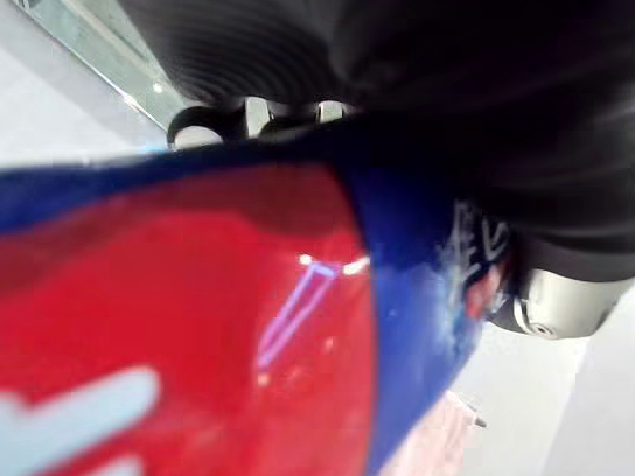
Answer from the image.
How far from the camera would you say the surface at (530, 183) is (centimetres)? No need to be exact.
6 centimetres
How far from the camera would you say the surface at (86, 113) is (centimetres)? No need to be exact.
44 centimetres
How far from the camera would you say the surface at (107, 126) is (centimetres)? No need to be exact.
46 centimetres
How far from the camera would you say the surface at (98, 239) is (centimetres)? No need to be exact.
5 centimetres
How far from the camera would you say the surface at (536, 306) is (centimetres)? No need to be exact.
10 centimetres
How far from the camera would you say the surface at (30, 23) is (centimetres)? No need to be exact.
41 centimetres
